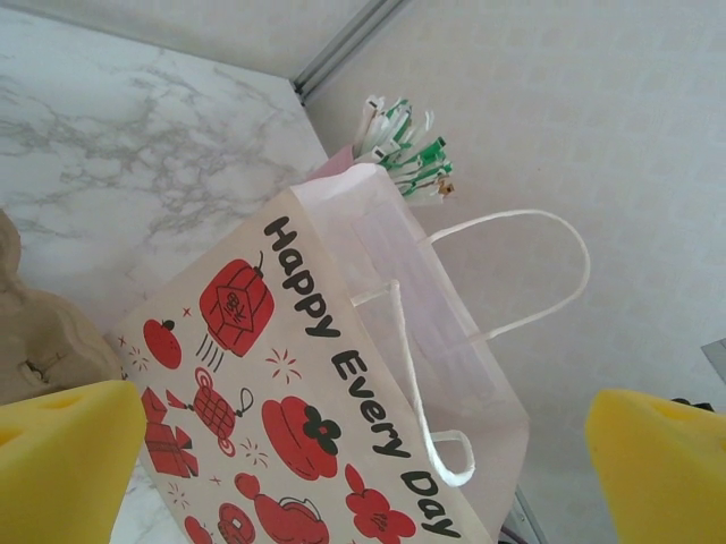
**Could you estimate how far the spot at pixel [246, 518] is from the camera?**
about 12 in

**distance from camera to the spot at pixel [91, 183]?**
about 17 in

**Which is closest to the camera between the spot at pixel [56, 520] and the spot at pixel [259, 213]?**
the spot at pixel [56, 520]

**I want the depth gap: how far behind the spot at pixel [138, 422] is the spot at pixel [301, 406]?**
about 6 in

